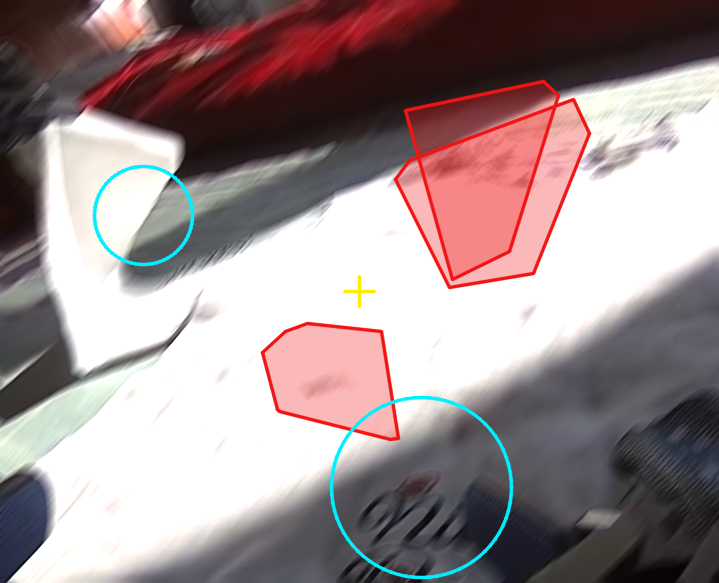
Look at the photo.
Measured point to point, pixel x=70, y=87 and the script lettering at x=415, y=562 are 1506 mm apart.
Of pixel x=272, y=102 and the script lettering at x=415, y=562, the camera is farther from pixel x=272, y=102.
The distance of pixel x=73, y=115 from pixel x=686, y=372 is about 375 mm.
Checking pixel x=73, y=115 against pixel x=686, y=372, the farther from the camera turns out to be pixel x=73, y=115.
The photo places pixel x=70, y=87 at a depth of 1387 mm.
